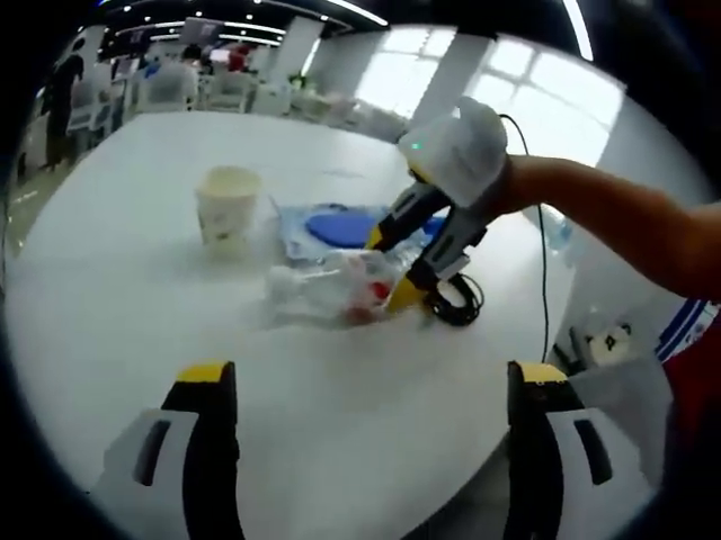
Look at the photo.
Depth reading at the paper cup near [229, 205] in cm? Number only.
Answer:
17.5
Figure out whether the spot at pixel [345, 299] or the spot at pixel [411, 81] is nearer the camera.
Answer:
spot at pixel [345, 299]
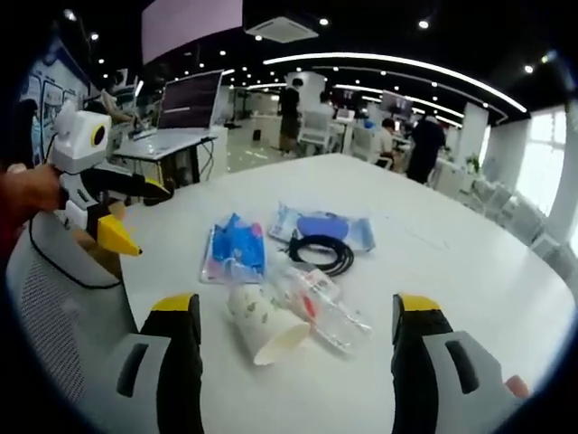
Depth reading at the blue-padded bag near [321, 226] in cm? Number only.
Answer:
40.1
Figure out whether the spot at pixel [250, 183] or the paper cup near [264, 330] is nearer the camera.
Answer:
paper cup near [264, 330]
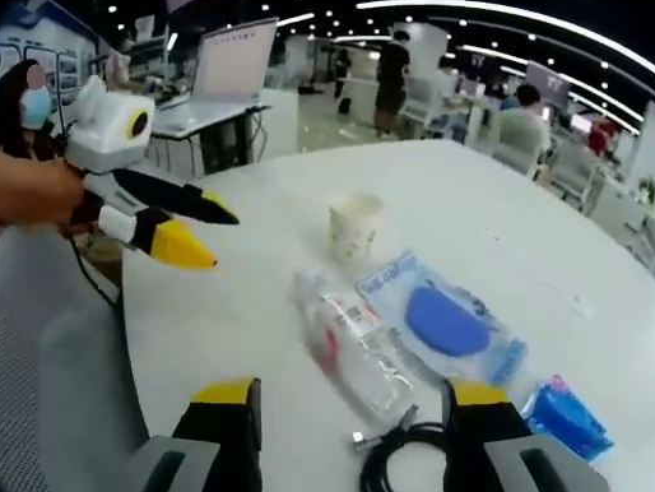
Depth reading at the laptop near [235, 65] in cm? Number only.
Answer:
59.0
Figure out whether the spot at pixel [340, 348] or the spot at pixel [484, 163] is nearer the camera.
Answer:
spot at pixel [340, 348]
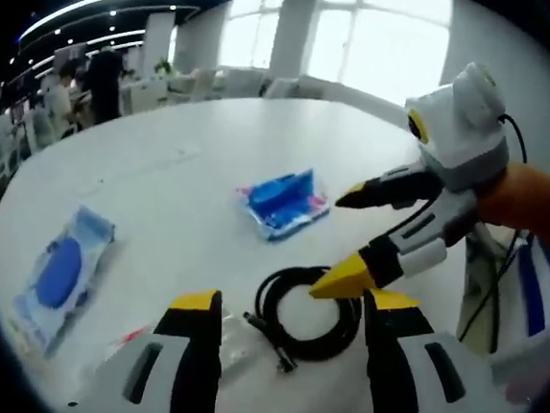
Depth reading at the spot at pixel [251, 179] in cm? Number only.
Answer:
36.7
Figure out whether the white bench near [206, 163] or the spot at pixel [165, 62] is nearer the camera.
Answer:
white bench near [206, 163]
